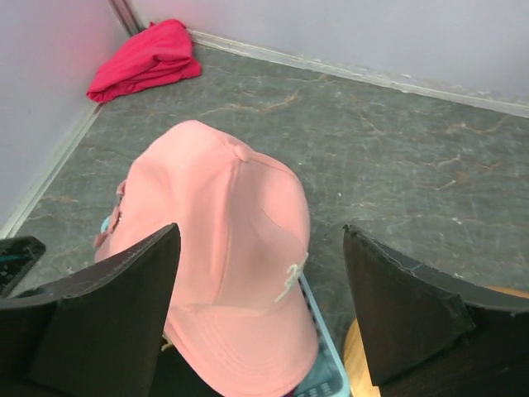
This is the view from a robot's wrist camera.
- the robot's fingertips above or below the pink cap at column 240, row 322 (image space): above
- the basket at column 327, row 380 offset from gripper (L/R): right: 2.7 inches
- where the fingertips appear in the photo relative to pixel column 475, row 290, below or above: above
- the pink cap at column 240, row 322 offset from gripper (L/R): left: 0.8 inches
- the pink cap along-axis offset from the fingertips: 0.5 inches
